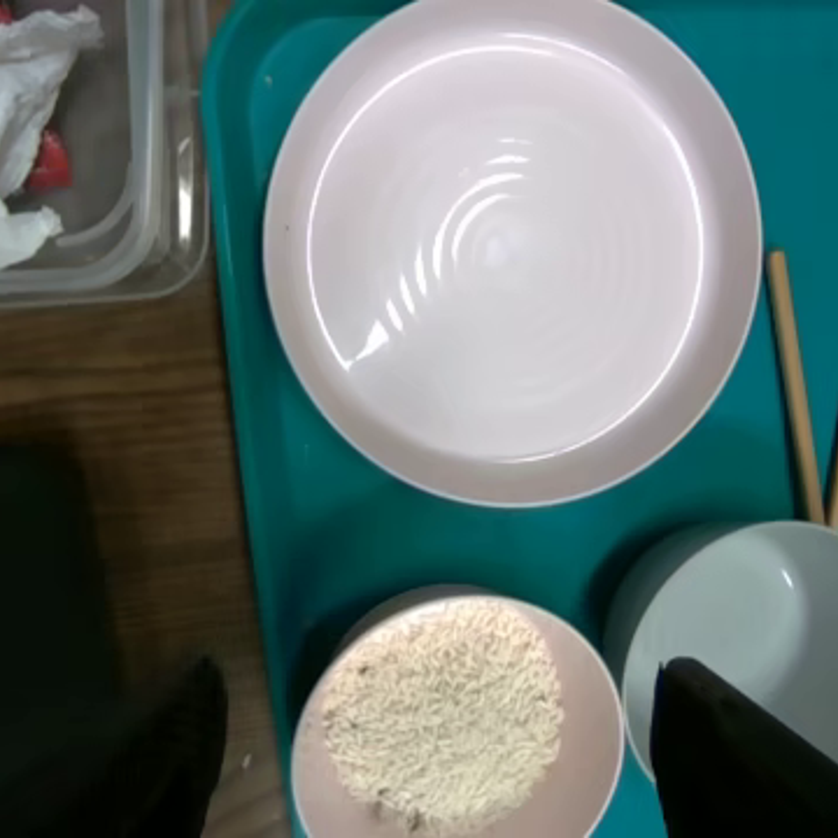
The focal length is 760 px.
> Which way should the end effector shift to line up with the teal tray at (836, 73), left or right?
A: right
B: left
A
> Do you know how far the fingertips are from the white plate at (515, 212)?
A: 41.1 cm
B: 22.4 cm
B
> camera to the teal tray at (836, 73) distance pls
A: 16.7 cm
B: 8.9 cm
C: 31.1 cm
C
> In the wrist cam view, is the teal tray at (836, 73) up or down from where the gripper points, and by how much?
A: 6.5 cm up
B: 6.5 cm down
A
